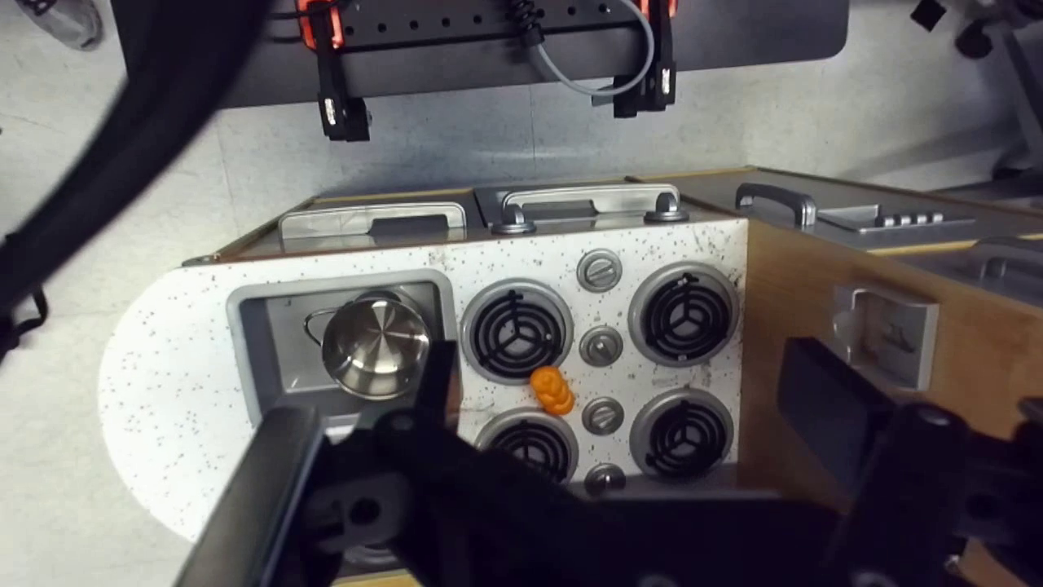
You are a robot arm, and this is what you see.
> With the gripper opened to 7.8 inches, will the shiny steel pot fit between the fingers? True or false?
True
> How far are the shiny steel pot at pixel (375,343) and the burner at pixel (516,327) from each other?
6.7 inches
